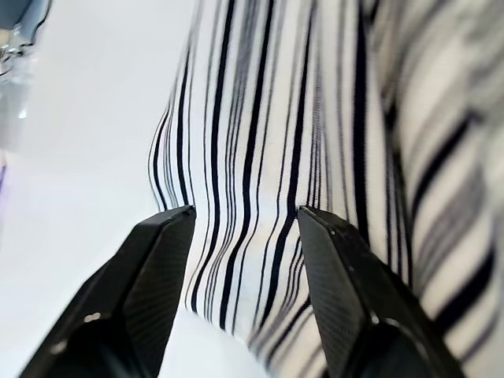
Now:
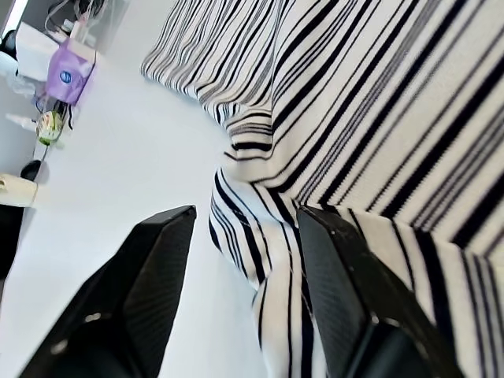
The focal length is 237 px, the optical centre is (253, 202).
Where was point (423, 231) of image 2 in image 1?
moved
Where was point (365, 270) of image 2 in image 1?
on the gripper
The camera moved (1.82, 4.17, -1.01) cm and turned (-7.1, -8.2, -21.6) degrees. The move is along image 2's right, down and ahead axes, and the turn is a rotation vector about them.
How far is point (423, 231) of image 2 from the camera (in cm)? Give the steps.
Match in image 1: it moved, so can't triangulate
Estimated depth ≈ 8.7 cm
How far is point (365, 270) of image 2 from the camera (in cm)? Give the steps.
Match in image 1: it moves with the camera, so can't triangulate
Estimated depth ≈ 5.9 cm
